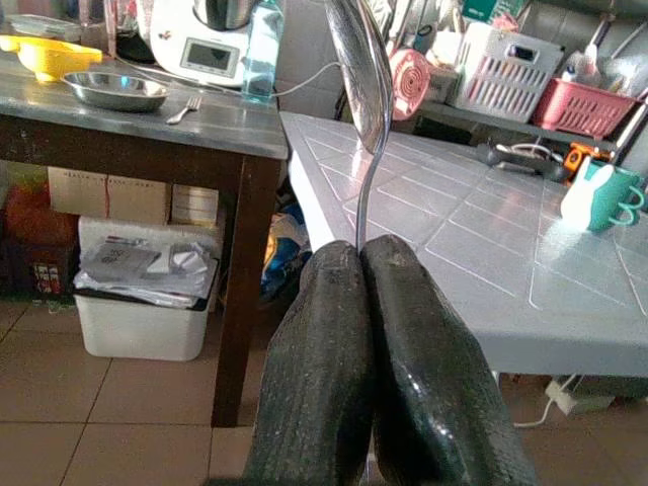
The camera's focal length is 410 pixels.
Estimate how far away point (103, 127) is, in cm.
59.4
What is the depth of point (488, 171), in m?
0.84
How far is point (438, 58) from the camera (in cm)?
110.2
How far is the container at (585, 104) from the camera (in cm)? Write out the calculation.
Physical span ≈ 12.0 cm
Edges: (578, 133), (590, 87)
Apparent span = sqrt((590 - 578)^2 + (133 - 87)^2) = 48 px
Depth = focal length * physical span / apparent span = 410 * 12.0 / 48 = 102.5 cm
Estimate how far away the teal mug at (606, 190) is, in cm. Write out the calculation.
Physical span ≈ 9.4 cm
Edges: (594, 229), (615, 167)
Apparent span = sqrt((615 - 594)^2 + (229 - 167)^2) = 65 px
Depth = focal length * physical span / apparent span = 410 * 9.4 / 65 = 59.3 cm
